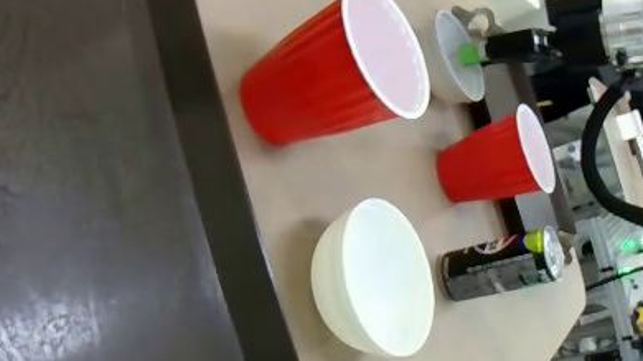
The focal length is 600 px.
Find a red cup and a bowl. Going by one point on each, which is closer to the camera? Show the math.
Red cup: pixel (347, 71), depth: about 34.8 cm
Bowl: pixel (373, 281), depth: about 42.6 cm
Compare the depths: 34.8 < 42.6
Answer: red cup
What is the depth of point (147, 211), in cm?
31.9
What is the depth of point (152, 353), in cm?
29.7
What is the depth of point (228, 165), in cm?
34.6
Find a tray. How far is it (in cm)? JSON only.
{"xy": [73, 318], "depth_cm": 26.1}
